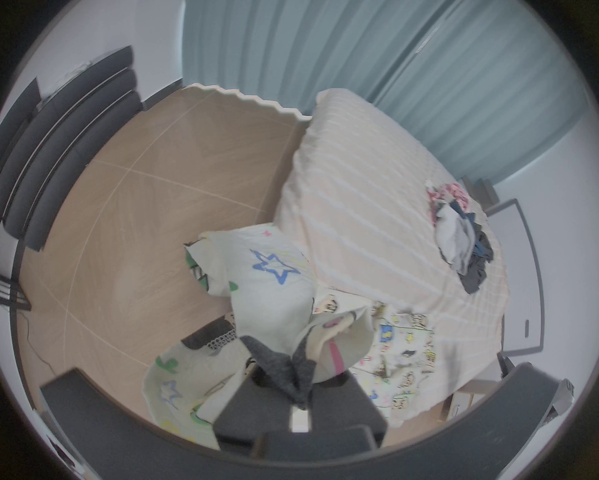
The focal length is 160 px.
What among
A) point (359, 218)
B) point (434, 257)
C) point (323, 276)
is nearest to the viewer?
point (323, 276)

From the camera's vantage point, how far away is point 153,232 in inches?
22.28

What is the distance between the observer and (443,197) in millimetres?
550

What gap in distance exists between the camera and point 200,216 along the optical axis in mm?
666

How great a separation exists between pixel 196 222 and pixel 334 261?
64.1cm

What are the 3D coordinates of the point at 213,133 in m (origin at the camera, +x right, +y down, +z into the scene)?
(-0.550, -0.678, 0.848)

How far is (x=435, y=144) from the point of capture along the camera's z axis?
1046 millimetres

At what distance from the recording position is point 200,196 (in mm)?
697

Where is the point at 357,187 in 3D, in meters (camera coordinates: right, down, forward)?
(0.159, -0.143, 0.419)

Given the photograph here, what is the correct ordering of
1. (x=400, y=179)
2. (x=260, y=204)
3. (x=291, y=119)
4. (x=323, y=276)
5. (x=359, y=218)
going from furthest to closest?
(x=291, y=119) → (x=260, y=204) → (x=400, y=179) → (x=359, y=218) → (x=323, y=276)

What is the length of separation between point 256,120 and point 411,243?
1259 mm

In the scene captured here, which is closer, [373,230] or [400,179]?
[373,230]

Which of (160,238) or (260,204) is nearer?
(160,238)

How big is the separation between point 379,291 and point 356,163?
37.7 cm

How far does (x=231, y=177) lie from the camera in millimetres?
785

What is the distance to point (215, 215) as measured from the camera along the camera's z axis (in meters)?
0.693

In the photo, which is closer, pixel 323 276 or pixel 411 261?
pixel 323 276

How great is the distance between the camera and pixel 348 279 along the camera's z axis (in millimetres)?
311

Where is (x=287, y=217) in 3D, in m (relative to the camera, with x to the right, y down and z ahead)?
(-0.026, -0.051, 0.358)

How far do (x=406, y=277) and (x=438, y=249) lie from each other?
262 millimetres

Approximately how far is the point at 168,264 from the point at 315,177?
656 mm

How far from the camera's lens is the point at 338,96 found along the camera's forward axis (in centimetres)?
68.0

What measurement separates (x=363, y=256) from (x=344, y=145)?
37.1 centimetres
